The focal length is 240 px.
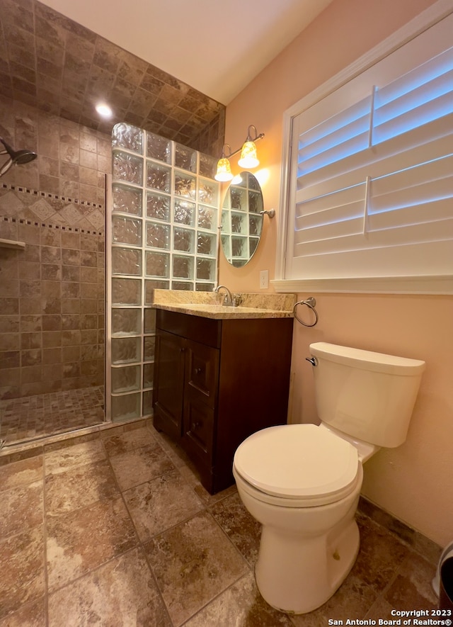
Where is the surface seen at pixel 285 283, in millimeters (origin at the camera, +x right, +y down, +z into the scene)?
(336, -173, 1386)

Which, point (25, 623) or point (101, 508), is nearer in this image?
point (25, 623)

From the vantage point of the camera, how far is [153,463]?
1.34m

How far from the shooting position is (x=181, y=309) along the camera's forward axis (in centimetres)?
129

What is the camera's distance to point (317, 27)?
125 cm

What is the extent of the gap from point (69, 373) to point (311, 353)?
2.13 meters

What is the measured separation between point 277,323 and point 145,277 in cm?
94

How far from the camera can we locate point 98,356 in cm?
231

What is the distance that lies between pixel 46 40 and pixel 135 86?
484 millimetres

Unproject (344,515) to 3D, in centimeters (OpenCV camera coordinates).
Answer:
(34, 58, 70)

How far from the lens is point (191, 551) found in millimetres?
889

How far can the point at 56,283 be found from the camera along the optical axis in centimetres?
209

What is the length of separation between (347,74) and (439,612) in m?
2.00

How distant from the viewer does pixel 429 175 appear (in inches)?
35.5

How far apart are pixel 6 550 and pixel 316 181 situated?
6.58 feet

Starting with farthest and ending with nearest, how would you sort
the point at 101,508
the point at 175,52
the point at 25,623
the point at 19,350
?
the point at 19,350
the point at 175,52
the point at 101,508
the point at 25,623

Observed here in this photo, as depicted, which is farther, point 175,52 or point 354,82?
point 175,52

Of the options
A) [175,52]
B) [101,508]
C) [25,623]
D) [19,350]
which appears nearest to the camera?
[25,623]

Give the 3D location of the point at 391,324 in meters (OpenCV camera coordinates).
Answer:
(0.68, 0.05, 1.00)

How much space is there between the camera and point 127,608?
716 mm

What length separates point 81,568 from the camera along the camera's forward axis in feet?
2.69

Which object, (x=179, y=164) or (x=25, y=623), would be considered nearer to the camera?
(x=25, y=623)

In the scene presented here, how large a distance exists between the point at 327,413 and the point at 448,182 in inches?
38.4
